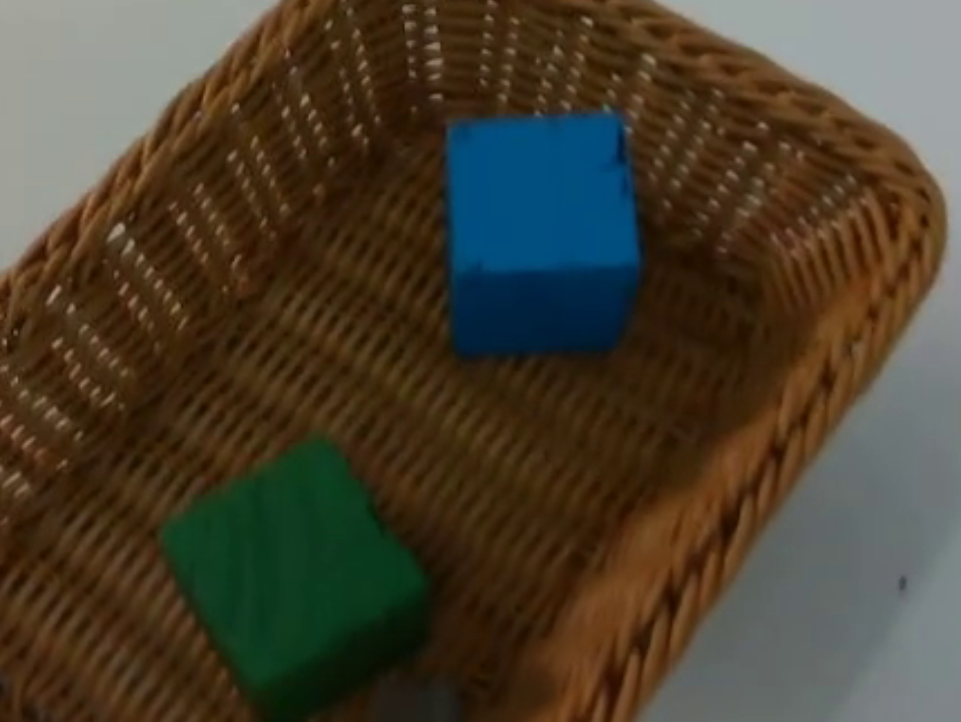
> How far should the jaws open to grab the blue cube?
4.9 centimeters
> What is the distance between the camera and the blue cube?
36.4 centimeters
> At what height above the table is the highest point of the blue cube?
6.5 centimeters
